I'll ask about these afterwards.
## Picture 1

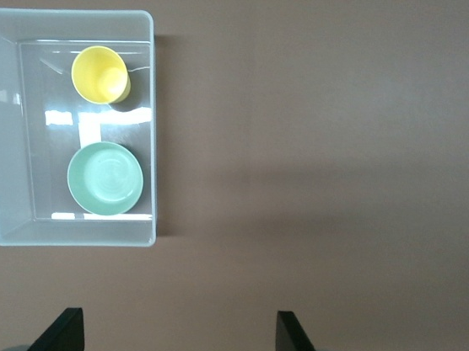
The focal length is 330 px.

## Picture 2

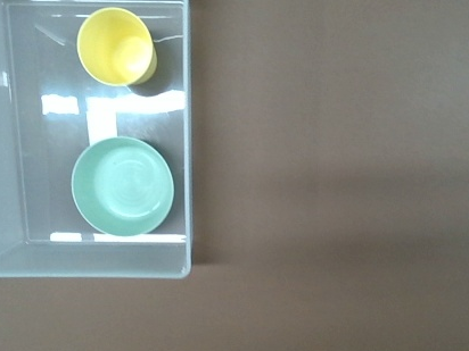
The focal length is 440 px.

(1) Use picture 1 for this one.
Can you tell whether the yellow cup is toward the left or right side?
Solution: left
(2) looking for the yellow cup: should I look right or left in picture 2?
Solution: left
